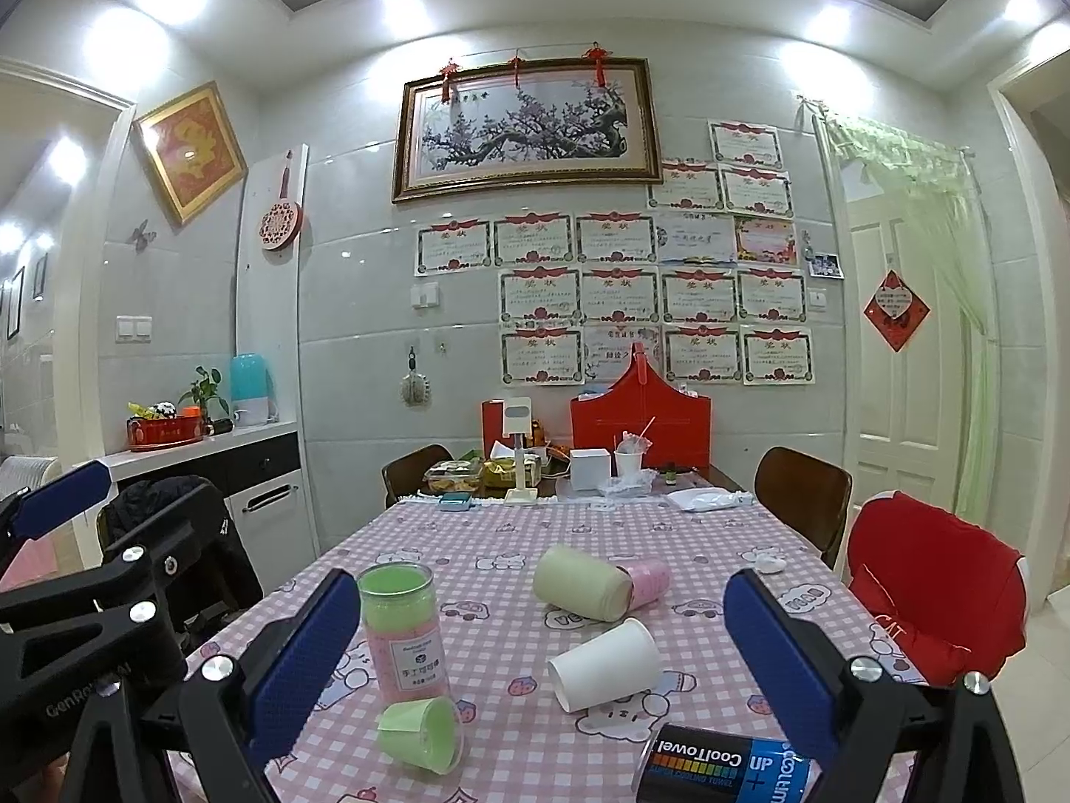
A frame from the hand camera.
Operator: Imagine sliding the white paper cup located at (604, 665) to where the pale green cup located at (580, 583) is: how far left/right, up/down and forward/back does it go, by the camera's axes?
Robot: Left by 1 cm / up by 3 cm / forward by 16 cm.
Operator: Which horizontal direction in the frame leads the pink cup located at (649, 581) to the small green cup located at (420, 733)?
Robot: Left.
Operator: Image-space vertical direction needed to move the small green cup located at (420, 733) onto the pale green cup located at (580, 583): up or down?
Robot: Up.
Operator: Which way in the image, up or down, should the robot move the pink cup located at (649, 581) to put it at the small green cup located at (420, 733)?
Robot: Down.
Operator: With the small green cup located at (420, 733) as the destination, does the pale green cup located at (580, 583) travel closer to the camera or farther from the camera?
Robot: Closer.
